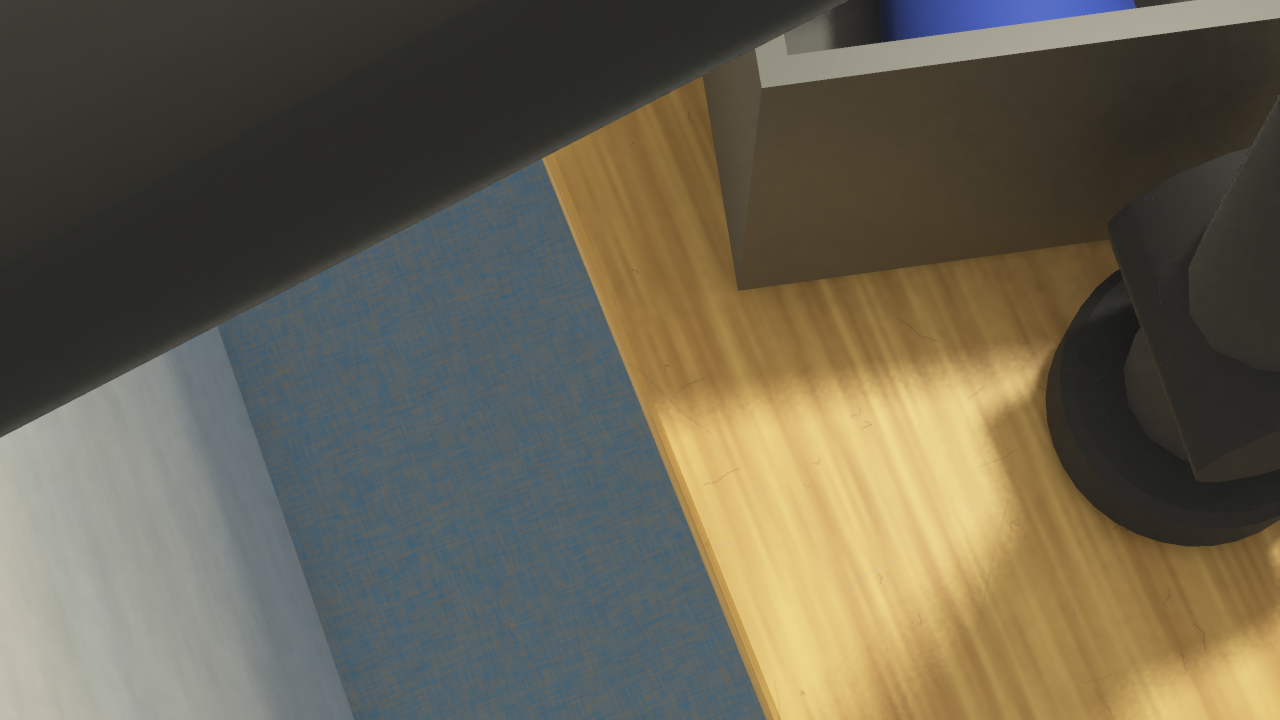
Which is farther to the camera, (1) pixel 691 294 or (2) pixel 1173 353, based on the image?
(1) pixel 691 294

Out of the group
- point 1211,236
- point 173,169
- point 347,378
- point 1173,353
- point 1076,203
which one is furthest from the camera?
point 347,378

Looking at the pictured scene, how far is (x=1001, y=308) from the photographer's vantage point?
75.0 centimetres

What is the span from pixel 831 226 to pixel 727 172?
0.045 meters

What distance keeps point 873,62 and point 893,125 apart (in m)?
0.040

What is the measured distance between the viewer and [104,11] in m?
0.278

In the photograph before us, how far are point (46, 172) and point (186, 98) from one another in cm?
2.3

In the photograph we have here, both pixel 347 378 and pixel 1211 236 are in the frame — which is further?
pixel 347 378

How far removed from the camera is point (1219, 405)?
609 mm

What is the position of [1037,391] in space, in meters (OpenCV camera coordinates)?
(0.132, 0.010, 0.742)

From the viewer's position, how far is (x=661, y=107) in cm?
77.1

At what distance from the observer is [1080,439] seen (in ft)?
2.303

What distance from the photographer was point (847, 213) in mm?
692

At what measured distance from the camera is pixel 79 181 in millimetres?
281

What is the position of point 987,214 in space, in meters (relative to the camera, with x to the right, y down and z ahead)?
(0.111, -0.046, 0.712)

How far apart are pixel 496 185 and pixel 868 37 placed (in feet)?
3.254

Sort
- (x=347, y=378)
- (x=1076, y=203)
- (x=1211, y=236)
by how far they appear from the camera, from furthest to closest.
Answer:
(x=347, y=378), (x=1076, y=203), (x=1211, y=236)

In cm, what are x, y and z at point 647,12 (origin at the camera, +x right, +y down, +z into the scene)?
(0.1, -4.0, 26.0)

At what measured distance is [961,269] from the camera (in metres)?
0.754

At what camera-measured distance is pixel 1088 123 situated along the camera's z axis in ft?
2.123

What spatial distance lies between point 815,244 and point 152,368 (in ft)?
1.832

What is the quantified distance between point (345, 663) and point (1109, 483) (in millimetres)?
1026
